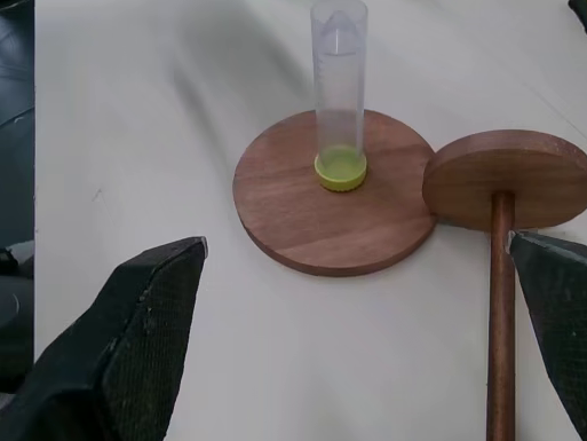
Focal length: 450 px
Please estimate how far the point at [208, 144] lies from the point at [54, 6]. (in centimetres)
30.8 cm
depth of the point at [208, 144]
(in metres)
0.347 m
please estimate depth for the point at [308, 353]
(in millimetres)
247 mm
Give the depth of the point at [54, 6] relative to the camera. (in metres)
0.499 m
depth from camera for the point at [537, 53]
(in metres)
0.390 m
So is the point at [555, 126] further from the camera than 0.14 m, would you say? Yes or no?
Yes
